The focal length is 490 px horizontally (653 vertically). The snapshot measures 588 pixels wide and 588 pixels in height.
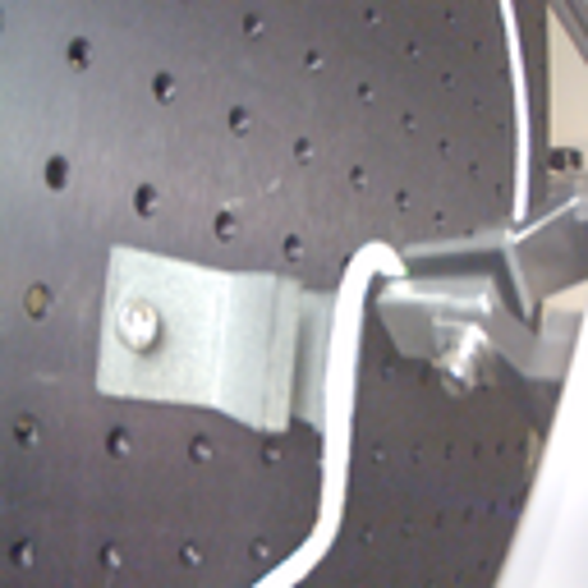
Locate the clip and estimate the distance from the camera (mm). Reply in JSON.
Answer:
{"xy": [195, 333], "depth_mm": 128}

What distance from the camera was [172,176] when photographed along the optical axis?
12.6 centimetres

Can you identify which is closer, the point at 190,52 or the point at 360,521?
the point at 190,52

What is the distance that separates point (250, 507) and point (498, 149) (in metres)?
0.177

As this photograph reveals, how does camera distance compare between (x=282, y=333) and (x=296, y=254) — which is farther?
(x=296, y=254)

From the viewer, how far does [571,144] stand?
0.931m

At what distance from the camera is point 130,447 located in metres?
0.120

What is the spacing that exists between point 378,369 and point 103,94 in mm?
117

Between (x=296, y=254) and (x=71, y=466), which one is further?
(x=296, y=254)

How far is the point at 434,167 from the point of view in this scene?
0.193 metres

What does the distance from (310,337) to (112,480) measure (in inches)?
2.50

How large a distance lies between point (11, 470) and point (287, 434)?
0.083 metres

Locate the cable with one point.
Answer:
(342, 369)

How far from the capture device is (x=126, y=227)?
0.119 metres

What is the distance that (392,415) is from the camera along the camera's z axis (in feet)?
0.590

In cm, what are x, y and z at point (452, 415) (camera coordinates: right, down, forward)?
(6.8, 3.9, 20.5)

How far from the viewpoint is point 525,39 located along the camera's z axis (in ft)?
0.827

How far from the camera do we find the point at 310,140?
153 mm

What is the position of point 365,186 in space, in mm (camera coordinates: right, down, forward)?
(24, -30, 169)
